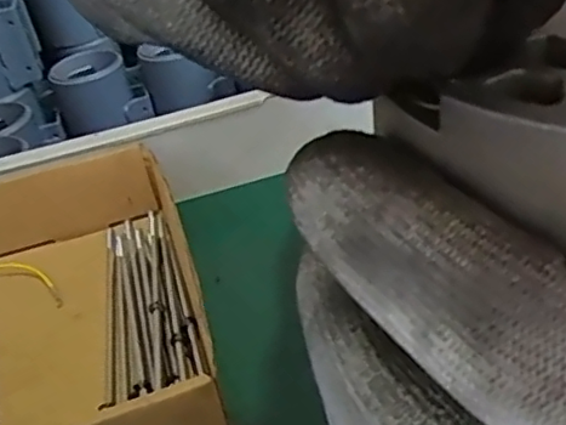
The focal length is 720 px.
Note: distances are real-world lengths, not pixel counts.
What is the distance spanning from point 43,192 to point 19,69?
0.936 ft

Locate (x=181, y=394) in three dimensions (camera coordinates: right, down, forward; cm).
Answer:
(-4.5, 8.1, 31.9)

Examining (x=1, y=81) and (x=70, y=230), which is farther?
(x=1, y=81)

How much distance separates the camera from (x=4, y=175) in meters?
0.501

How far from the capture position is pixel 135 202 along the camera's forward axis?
1.724 feet

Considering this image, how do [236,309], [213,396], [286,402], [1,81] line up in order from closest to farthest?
[213,396] < [286,402] < [236,309] < [1,81]

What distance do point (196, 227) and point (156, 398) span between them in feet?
0.731

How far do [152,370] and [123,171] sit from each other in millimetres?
174

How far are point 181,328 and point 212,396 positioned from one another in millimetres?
88

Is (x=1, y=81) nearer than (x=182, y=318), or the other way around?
(x=182, y=318)

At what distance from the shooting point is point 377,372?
9.9 cm

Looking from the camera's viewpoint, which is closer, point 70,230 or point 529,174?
point 529,174

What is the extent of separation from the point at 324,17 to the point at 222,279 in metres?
0.387

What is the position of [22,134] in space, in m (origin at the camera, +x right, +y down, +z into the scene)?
(-0.242, -0.073, 0.670)

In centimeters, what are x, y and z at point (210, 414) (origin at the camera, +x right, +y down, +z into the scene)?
(-3.3, 9.3, 33.0)

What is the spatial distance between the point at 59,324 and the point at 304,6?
39.9 cm

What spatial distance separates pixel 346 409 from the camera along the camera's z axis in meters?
0.100

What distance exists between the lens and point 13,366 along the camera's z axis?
1.370 ft

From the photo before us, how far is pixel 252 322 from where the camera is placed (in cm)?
44.0

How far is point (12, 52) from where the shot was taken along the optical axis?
727 millimetres

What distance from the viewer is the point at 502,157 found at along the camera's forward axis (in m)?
0.089

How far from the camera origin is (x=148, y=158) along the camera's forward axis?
510 mm

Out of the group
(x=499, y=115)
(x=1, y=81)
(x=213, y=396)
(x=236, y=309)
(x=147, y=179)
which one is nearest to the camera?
(x=499, y=115)
